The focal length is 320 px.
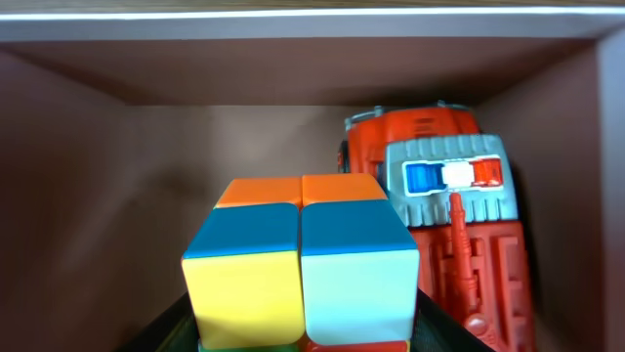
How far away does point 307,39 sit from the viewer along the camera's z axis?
0.099 m

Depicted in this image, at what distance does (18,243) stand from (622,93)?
0.683ft

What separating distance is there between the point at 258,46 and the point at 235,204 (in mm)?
53

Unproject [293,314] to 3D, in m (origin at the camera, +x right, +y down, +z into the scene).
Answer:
(-0.004, 0.032, 0.072)

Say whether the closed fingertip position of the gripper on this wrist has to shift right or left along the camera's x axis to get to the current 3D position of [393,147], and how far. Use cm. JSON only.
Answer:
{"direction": "right", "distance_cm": 3.0}

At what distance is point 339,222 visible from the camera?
0.252 ft

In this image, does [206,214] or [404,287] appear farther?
[206,214]

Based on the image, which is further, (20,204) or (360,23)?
(20,204)

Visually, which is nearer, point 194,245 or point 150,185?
point 194,245

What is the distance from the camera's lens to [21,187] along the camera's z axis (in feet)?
0.389

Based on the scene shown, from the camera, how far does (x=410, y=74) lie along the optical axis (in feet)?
0.417

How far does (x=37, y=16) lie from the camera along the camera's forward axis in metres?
0.089

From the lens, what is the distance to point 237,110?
176 mm

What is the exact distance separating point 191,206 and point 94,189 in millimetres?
47

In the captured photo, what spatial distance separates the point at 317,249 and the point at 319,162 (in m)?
0.107

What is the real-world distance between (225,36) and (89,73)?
0.226ft

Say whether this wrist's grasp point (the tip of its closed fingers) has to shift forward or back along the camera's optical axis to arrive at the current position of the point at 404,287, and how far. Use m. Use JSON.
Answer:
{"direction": "back", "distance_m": 0.026}

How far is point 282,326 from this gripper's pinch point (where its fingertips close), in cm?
2.3

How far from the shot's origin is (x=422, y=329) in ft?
0.228

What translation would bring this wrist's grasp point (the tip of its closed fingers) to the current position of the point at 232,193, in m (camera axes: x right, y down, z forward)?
(-0.023, -0.029, 0.000)

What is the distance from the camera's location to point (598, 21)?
89 millimetres

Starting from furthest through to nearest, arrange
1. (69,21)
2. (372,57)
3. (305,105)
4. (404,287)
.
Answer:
(305,105), (372,57), (69,21), (404,287)

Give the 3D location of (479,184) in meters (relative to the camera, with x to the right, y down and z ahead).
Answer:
(0.058, 0.003, 0.107)

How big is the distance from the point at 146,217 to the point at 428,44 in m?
0.162

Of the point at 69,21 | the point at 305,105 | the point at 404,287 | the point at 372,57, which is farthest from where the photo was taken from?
the point at 305,105

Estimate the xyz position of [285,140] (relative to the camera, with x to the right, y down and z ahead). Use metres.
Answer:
(-0.013, -0.019, 0.174)

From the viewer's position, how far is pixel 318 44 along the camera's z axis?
0.102 meters
